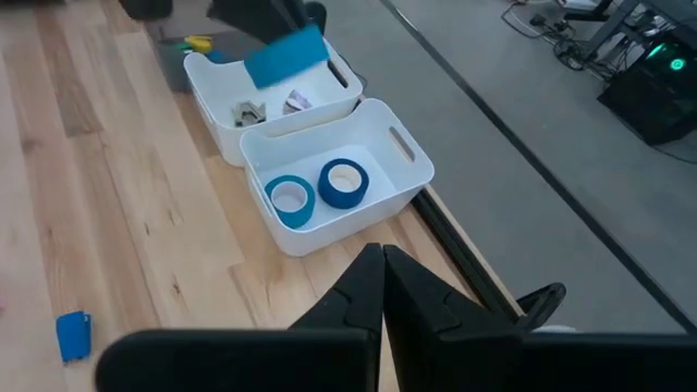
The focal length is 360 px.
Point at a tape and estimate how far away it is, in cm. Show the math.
Position in the image: (342, 186)
Edge pixels: (335, 207), (350, 161)
Size in pixels = sqrt((350 - 335)^2 + (207 - 161)^2) = 48 px
True size: about 6.4 cm
Distance from the camera = focal length * true size / size in pixels = 360 * 6.4 / 48 = 48.0 cm
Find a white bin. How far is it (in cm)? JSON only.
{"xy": [366, 137], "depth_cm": 49.1}
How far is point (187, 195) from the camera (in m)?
0.418
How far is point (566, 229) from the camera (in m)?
1.634
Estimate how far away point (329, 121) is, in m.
0.460
